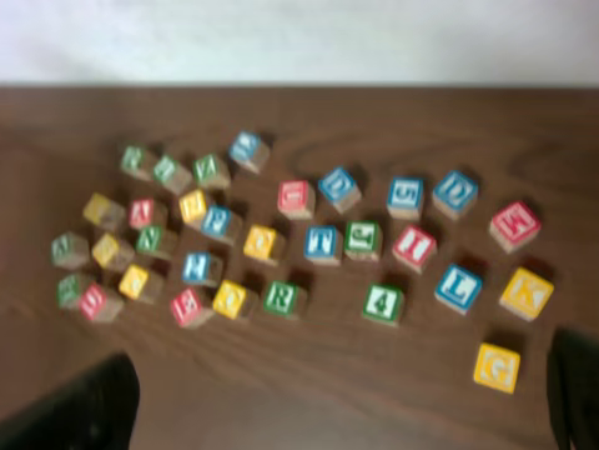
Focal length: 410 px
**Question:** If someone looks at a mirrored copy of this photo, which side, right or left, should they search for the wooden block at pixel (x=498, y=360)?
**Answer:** left

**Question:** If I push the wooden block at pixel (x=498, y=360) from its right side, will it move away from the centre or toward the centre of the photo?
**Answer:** toward the centre

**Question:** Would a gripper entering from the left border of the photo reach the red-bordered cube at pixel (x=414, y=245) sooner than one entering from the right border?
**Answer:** no

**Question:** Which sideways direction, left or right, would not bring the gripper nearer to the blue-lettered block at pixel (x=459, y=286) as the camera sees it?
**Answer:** left

